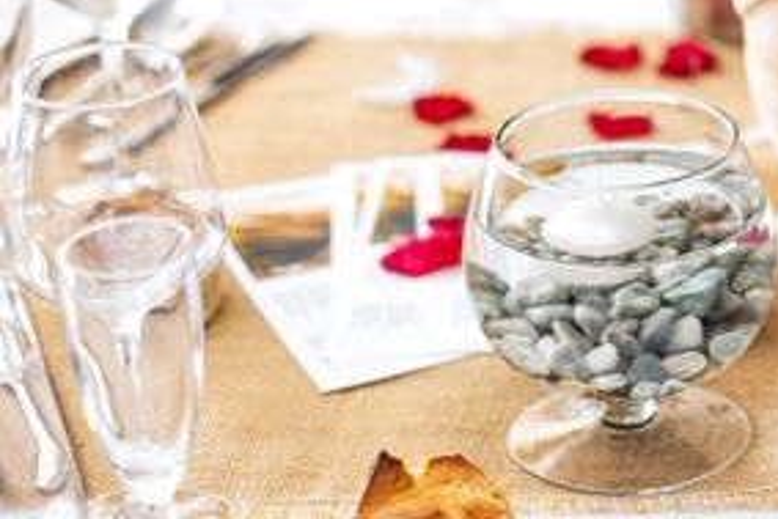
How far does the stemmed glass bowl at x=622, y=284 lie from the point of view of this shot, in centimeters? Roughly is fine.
139cm
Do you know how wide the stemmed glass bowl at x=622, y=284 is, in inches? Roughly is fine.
5in
